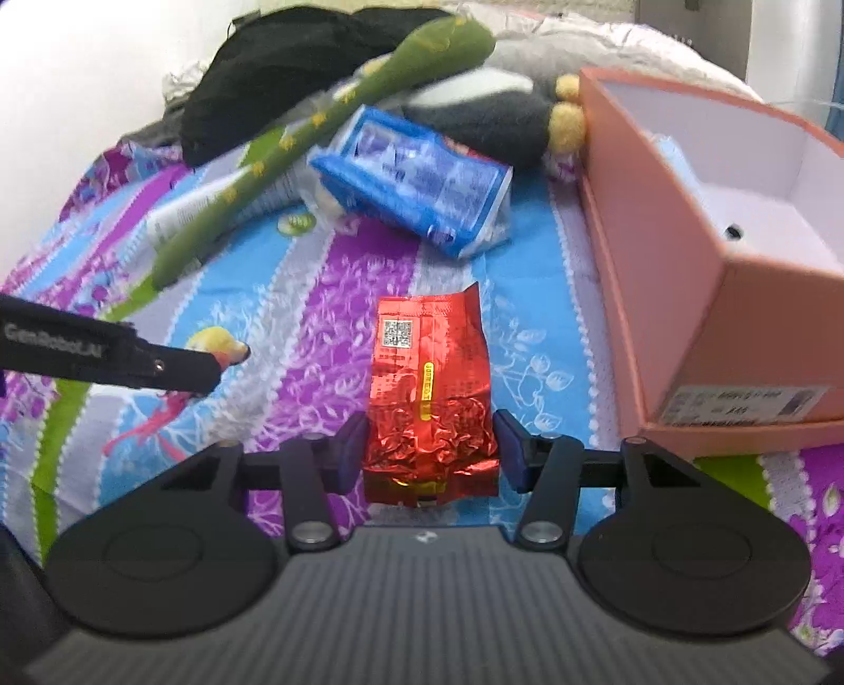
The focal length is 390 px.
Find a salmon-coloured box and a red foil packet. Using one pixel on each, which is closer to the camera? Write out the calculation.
Salmon-coloured box: pixel (722, 270), depth ≈ 8.9 cm
Red foil packet: pixel (432, 441), depth ≈ 13.3 cm
Depths: 8.9 < 13.3
Answer: salmon-coloured box
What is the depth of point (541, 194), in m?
0.34
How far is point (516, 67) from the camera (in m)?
0.51
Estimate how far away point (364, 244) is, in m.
0.32
